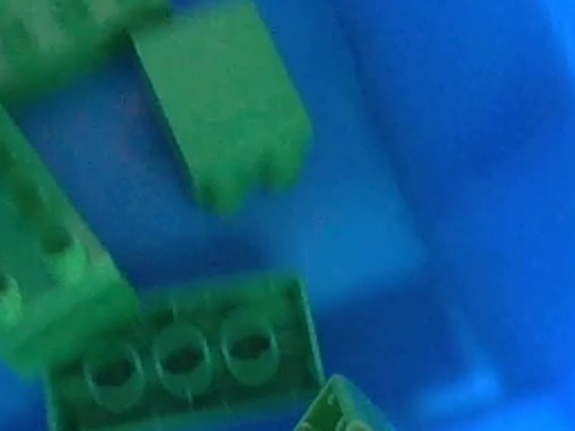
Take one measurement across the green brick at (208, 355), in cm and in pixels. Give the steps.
Actual span ~ 6.3 cm
Opposite edges: (48, 394), (312, 330)
Apparent span = sqrt((312 - 48)**2 + (394 - 330)**2) = 272 px
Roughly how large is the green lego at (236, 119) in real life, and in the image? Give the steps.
Actual span ~ 4.4 cm
Opposite edges: (194, 14), (261, 181)
Apparent span = sqrt((261 - 194)**2 + (181 - 14)**2) = 180 px
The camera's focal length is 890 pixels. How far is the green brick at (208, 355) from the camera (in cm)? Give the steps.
Distance = focal length * actual span / apparent span = 890 * 6.3 / 272 = 20.6 cm
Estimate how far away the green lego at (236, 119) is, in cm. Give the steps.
Distance = focal length * actual span / apparent span = 890 * 4.4 / 180 = 21.8 cm
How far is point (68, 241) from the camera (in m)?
0.20
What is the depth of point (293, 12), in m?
0.25
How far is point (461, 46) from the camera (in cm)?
17.9
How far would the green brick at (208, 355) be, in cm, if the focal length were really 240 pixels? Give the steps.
Distance = focal length * actual span / apparent span = 240 * 6.3 / 272 = 5.6 cm
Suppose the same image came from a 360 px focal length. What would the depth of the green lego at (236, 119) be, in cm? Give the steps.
Distance = focal length * actual span / apparent span = 360 * 4.4 / 180 = 8.8 cm
